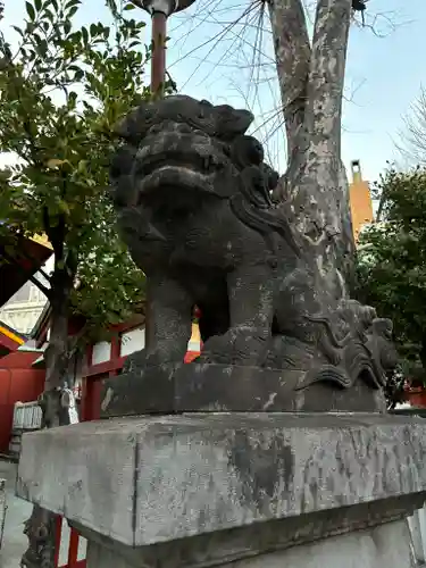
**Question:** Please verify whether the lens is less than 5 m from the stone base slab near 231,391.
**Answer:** yes

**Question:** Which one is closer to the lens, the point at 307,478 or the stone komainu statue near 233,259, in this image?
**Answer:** The point at 307,478 is closer.

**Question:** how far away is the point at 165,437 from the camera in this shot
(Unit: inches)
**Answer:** About 66.2 in from the camera.

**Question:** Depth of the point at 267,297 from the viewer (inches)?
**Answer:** The point at 267,297 sits about 89.6 in away.

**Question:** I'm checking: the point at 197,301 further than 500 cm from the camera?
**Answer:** no

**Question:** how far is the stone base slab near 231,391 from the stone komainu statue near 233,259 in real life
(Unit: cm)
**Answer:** Roughly 42.8 cm.

